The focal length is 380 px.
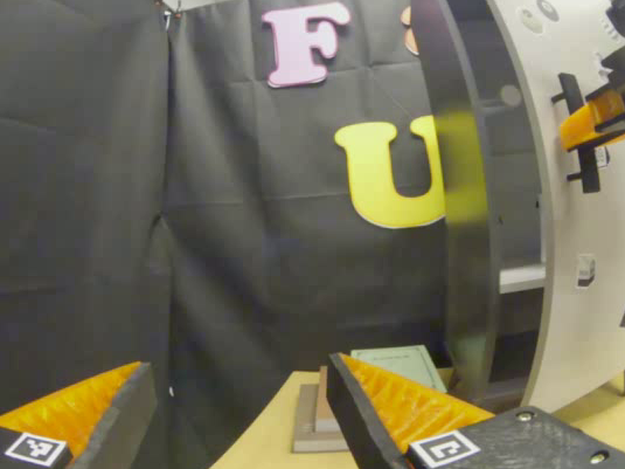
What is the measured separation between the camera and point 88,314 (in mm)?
749

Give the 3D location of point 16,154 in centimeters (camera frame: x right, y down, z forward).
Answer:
(-60.3, -16.6, 57.5)

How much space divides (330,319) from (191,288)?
430mm

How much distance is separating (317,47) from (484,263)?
93.8cm

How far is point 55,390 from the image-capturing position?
616mm

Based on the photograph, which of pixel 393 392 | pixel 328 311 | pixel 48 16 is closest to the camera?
pixel 393 392

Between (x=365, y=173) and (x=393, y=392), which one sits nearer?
(x=393, y=392)

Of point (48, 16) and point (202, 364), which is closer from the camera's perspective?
point (48, 16)

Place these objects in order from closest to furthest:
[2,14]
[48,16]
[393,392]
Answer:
1. [393,392]
2. [2,14]
3. [48,16]

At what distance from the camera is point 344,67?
107.2 centimetres

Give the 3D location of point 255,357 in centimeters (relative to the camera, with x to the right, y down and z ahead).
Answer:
(-16.0, 43.7, 109.9)

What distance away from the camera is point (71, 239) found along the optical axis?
2.377ft

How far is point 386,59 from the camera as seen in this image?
1.057 m

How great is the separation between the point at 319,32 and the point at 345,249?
0.806m

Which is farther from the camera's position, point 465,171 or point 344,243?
point 344,243

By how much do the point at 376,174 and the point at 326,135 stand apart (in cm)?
20.3

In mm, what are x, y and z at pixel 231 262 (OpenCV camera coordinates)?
(-234, 97, 1082)

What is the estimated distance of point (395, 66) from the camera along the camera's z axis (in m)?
1.050

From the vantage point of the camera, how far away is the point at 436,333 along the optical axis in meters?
0.995

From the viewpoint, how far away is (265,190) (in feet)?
3.514

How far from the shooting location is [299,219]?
41.64 inches

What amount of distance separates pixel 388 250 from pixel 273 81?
2.261 ft

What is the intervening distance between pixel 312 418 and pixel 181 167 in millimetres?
883
